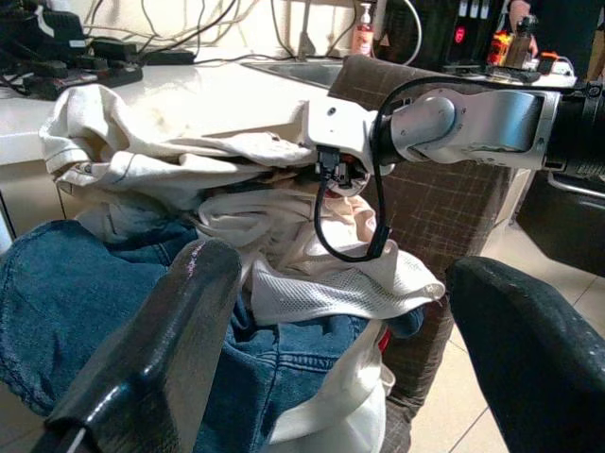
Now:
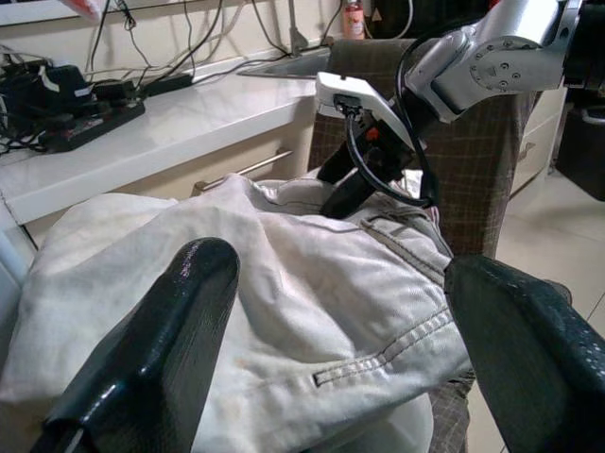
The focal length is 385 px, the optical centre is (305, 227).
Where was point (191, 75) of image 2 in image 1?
[194, 54]
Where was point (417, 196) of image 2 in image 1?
moved
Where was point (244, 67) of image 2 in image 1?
[248, 59]
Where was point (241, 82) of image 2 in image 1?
[243, 73]
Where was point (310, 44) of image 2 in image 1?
[317, 53]
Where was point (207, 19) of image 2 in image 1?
[222, 2]
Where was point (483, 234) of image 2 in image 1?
hidden
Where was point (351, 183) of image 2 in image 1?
moved
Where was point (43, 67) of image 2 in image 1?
[40, 7]
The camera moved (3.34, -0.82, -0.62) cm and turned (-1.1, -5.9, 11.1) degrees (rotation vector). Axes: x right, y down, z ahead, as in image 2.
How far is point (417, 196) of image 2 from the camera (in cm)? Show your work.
In image 1: it moved, so can't triangulate
Depth ≈ 33.7 cm
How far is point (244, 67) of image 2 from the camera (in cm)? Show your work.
In image 1: (248, 59)
Lens distortion: small
Without the rotation = (248, 59) rotated by (1.1, 5.9, -11.1) degrees = (256, 63)
Disparity in x = 256 - 244 = 12 px
Pixels from centre = 256 - 305 = -49 px
Depth = (focal length · move right - pixels from centre · move ahead) / disparity = (385 · 3.34 - (-49) · (-0.62)) / 12 = (1285.9 - 30.38) / 12 = 1255.52 / 12 = 104.6 cm
